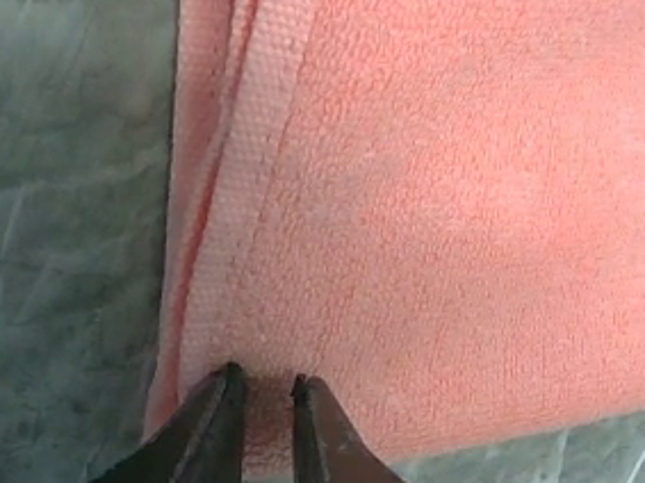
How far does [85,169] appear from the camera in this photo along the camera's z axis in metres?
0.135

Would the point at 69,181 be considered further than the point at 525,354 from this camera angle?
No

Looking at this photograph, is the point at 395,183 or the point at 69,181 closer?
the point at 69,181

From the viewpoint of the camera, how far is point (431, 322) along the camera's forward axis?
0.566ft

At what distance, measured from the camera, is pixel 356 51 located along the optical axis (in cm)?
14.8

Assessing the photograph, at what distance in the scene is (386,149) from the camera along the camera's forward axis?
0.512 feet

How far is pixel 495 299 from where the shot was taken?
0.181m

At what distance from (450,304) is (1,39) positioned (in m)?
0.095

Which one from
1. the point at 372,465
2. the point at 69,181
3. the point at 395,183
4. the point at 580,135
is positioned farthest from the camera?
the point at 580,135

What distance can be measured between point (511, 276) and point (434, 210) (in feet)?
0.088

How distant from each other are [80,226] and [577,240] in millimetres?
106

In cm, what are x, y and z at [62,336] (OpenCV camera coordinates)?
(-4.1, 1.5, 13.8)

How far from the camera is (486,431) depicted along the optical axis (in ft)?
0.633

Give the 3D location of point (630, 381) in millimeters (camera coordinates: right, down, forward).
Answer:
(74, 34, 215)

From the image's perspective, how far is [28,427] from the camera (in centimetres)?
13.8

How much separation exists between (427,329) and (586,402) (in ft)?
0.192

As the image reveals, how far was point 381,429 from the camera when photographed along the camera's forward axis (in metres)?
0.173

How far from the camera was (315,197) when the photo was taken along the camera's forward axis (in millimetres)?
151

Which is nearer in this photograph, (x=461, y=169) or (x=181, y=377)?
(x=181, y=377)

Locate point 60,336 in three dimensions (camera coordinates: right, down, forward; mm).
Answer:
(-41, 15, 138)

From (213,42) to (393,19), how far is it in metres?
0.031

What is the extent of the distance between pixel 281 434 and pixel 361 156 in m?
0.052

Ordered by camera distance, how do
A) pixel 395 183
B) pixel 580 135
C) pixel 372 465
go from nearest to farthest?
pixel 372 465
pixel 395 183
pixel 580 135
